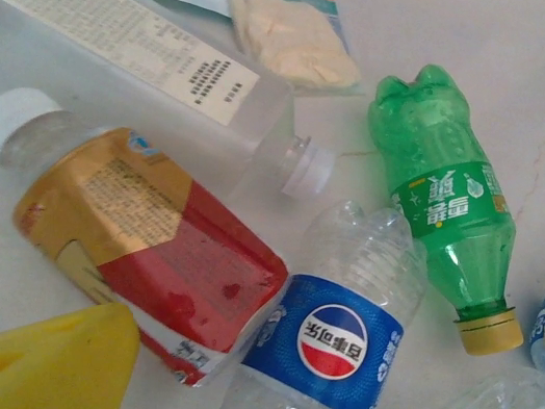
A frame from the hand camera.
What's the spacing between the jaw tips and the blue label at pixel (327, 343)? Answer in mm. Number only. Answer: 65
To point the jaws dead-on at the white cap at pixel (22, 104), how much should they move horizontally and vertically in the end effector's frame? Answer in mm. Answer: left 122; up 28
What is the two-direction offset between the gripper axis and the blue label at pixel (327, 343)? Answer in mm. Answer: left 4; down 51
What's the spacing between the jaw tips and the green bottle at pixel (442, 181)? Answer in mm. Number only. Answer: 132
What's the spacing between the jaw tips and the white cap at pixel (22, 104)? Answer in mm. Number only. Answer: 149
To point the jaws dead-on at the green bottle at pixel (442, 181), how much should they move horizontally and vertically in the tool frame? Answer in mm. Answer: right 54; down 24
